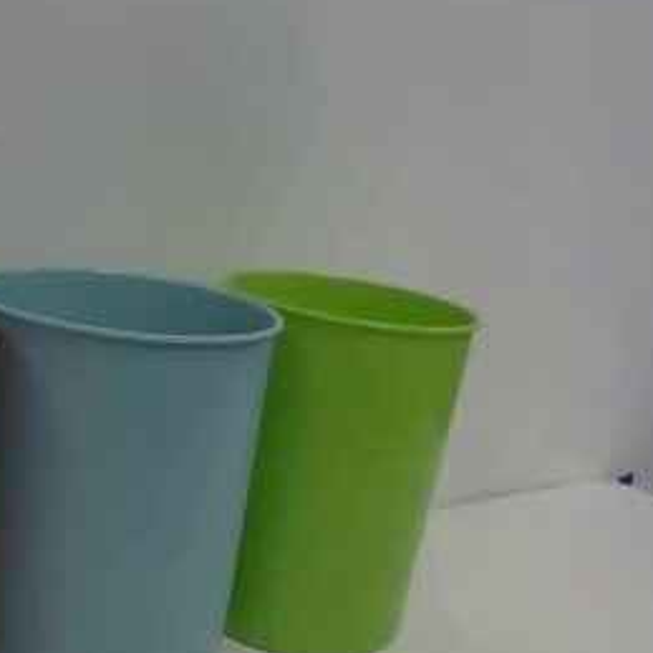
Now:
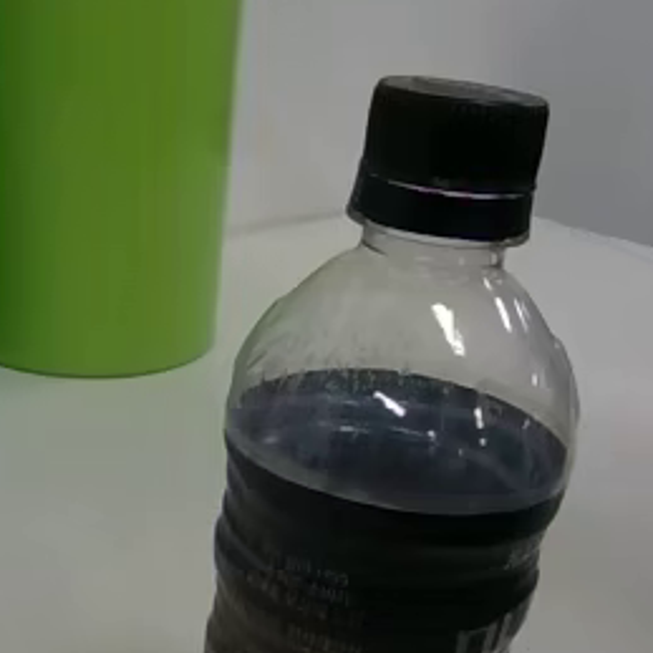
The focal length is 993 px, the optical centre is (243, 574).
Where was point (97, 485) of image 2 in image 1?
out of view
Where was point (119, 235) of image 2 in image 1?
[345, 557]
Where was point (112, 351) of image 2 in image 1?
[324, 639]
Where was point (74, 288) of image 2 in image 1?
[303, 591]
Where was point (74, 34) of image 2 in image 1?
[336, 421]
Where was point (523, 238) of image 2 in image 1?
out of view
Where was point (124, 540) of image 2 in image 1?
out of view
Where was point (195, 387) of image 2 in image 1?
out of view
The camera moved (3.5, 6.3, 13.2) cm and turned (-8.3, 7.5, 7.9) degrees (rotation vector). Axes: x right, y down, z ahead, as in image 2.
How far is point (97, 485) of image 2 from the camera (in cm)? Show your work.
In image 1: out of view, so can't triangulate
Depth by eye ≈ 42.6 cm
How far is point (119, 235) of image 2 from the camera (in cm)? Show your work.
In image 1: (345, 557)
Lens distortion: small
With the camera's turn undone = (345, 557) rotated by (8.3, -7.5, -7.9) degrees = (202, 407)
Disparity in y = 407 - 235 = 172 px
Pixels from centre = 407 - 574 = -167 px
Depth = (focal length * move down - pixels from centre * move ahead) / disparity = (993 * 6.3 - (-167) * 13.2) / 172 = (6255.9 - (-2204.4)) / 172 = 8460.3 / 172 = 49.2 cm
